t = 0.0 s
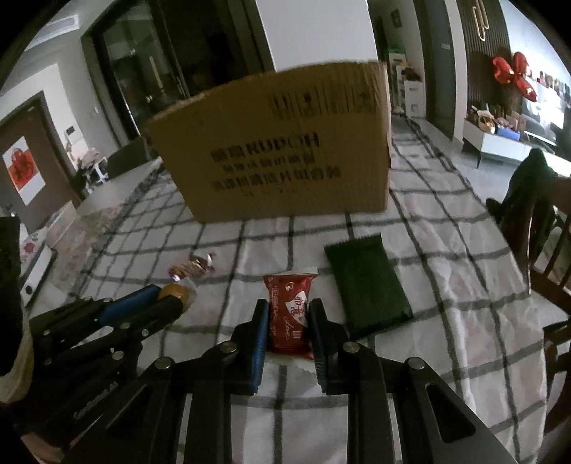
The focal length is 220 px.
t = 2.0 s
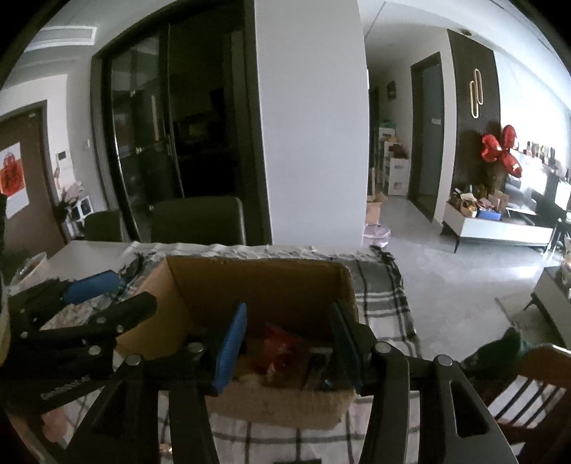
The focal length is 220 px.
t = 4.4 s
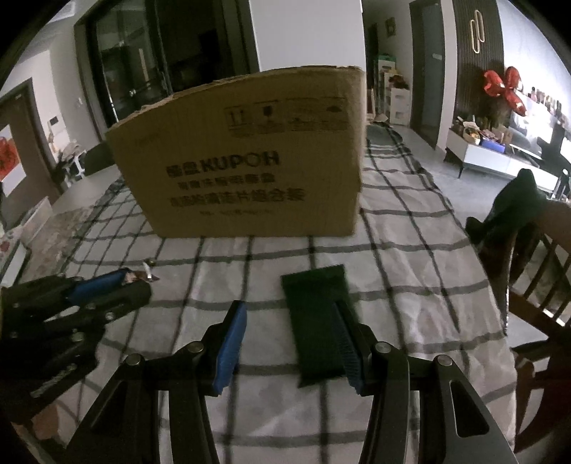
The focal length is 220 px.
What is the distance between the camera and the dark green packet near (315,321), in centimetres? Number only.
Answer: 14.4
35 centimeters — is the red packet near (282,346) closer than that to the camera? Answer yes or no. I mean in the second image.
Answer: yes
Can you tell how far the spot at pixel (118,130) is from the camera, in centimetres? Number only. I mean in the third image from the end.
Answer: 130.7
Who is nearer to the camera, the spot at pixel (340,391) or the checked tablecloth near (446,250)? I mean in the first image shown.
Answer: spot at pixel (340,391)
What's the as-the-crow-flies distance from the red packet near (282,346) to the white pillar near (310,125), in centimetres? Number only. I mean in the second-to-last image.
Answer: 111.3
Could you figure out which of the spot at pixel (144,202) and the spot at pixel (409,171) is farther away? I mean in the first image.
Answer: spot at pixel (144,202)
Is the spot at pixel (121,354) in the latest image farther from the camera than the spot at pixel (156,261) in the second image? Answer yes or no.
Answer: no
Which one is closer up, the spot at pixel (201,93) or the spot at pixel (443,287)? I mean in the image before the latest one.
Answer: spot at pixel (201,93)
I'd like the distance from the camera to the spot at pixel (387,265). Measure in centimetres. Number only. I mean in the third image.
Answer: 17.8
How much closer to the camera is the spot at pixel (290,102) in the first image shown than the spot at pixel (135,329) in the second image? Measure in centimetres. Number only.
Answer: 4.5
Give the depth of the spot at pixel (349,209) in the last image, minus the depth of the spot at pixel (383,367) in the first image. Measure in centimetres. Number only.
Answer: 11.0
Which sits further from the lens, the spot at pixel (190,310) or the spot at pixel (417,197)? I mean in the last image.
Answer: spot at pixel (417,197)
